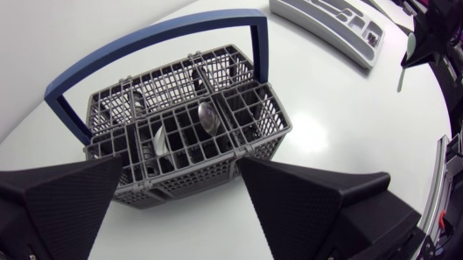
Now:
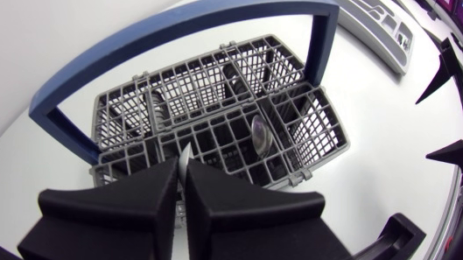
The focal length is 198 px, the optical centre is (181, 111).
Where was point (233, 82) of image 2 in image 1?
[196, 82]
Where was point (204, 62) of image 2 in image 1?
[175, 68]
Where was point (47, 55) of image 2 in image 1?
[41, 65]
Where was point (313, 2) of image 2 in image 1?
[247, 16]
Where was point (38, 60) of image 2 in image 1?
[32, 69]
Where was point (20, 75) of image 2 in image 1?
[15, 83]
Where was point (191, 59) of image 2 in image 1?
[164, 66]
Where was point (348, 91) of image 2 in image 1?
[311, 90]
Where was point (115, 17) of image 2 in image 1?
[102, 31]
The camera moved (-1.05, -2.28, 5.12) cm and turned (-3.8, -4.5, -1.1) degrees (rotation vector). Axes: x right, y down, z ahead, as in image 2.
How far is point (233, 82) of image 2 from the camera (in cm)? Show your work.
Match in image 1: (196, 82)
Lens distortion: small
With the camera's turn undone = (196, 82) rotated by (3.8, 4.5, 1.1) degrees = (213, 69)
Parallax in x = 213 - 233 = -20 px
Pixels from centre = 213 - 181 = 32 px
Depth = (focal length * move right - pixels from centre * move ahead) / parallax = (198 * (-1.05) - 32 * 5.12) / (-20) = (-207.9 - 163.84) / (-20) = -371.74 / (-20) = 18.6 cm
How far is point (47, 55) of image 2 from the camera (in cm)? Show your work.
Match in image 1: (41, 65)
Lens distortion: too large to triangulate
Depth ≈ 41.0 cm
